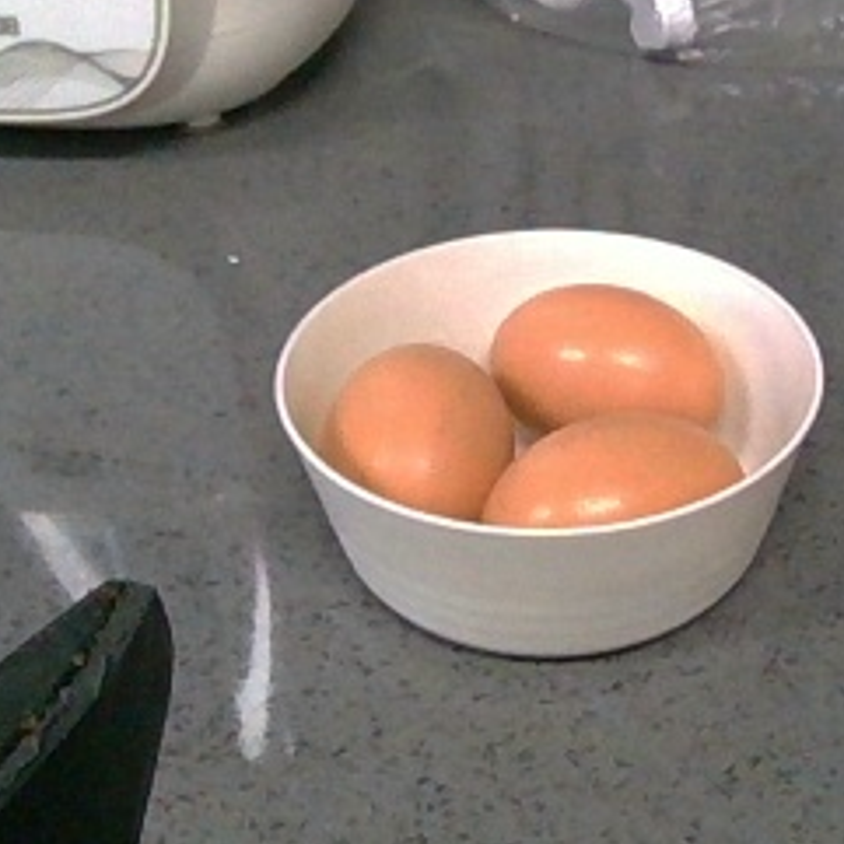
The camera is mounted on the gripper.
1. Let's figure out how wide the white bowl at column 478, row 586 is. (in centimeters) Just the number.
10.8
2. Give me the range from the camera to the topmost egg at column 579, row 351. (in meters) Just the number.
0.328
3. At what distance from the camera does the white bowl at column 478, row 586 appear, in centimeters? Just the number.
27.3
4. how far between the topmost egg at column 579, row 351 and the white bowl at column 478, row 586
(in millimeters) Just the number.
72
